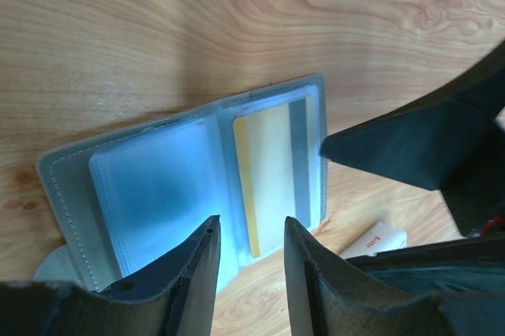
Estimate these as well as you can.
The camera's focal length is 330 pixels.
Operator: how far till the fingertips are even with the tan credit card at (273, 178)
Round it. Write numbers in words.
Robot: four centimetres
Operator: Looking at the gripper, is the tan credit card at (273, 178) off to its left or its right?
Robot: right
